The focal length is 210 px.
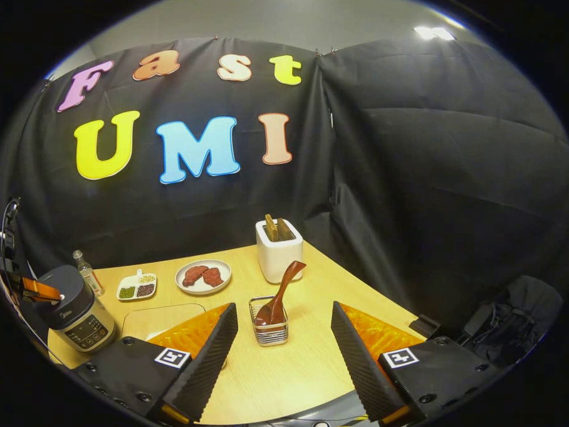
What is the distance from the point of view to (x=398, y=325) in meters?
0.38

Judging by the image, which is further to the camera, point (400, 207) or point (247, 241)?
point (247, 241)

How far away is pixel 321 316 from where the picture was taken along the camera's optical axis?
18.07 inches

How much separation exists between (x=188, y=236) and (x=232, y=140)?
56.2 centimetres

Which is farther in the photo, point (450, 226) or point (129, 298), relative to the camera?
point (450, 226)

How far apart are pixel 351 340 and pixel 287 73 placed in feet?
4.46

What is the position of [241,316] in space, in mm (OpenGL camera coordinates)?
(-117, -317, -467)

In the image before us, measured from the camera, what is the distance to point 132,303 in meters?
0.45

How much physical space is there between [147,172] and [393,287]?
1324mm

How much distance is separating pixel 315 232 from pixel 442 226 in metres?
0.71

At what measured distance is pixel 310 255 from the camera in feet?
2.64

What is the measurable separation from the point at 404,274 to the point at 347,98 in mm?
1097

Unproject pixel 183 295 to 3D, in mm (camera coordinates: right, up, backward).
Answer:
(-333, -301, -542)

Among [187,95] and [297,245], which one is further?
[187,95]

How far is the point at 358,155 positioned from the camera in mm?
974

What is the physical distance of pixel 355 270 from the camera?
102.1 cm

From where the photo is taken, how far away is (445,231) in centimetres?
60.9

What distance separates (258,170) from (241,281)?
0.63 metres

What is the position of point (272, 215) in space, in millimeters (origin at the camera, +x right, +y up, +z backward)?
(-67, -11, -1095)

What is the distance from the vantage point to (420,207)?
27.92 inches

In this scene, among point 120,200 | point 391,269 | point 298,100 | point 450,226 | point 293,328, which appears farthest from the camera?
point 298,100

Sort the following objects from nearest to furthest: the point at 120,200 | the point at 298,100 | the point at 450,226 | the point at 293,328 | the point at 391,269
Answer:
the point at 293,328 < the point at 450,226 < the point at 120,200 < the point at 391,269 < the point at 298,100

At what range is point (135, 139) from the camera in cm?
63.1
